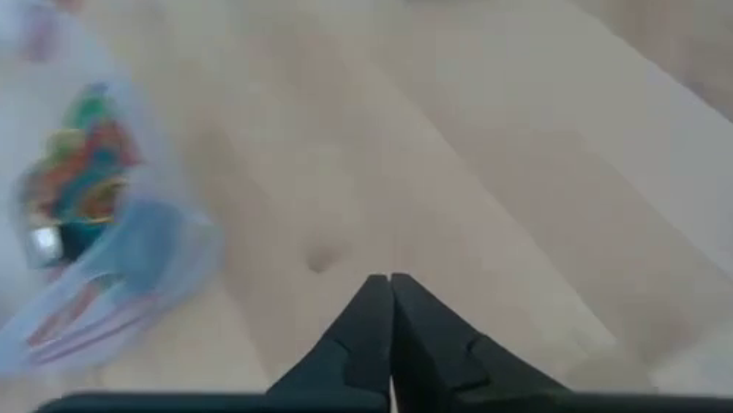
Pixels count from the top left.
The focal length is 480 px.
Estimate depth: pixel (340, 341). Report lengths in cm. It's roughly 7.2 cm from the lens.
what is distance between pixel (373, 88) and pixel (392, 148)
Report lengths in cm. Estimated: 4.1 cm.
Nearer to camera: pixel (373, 88), or pixel (588, 229)? Closer: pixel (588, 229)
Is pixel (261, 88) in excess of 70 cm from the lens? True or false? false
What is the depth value of pixel (729, 56) in cm? It's roughly 21.6 cm from the lens.
